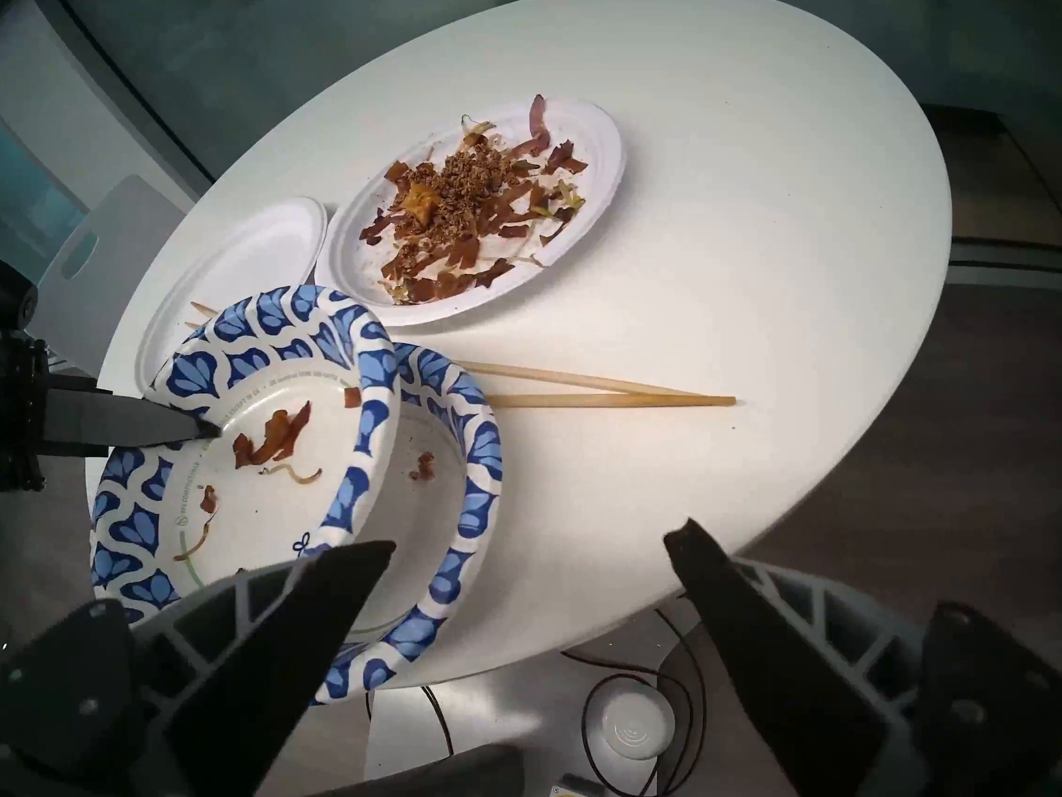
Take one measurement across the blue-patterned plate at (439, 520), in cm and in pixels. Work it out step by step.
Real size ≈ 13.6 cm
Edge pixels: (391, 676), (460, 367)
Size in the image = √((460 − 391)² + (676 − 367)²) = 317 px
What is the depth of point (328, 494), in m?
0.203
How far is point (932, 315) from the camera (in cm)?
19.7
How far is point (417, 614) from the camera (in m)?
0.169
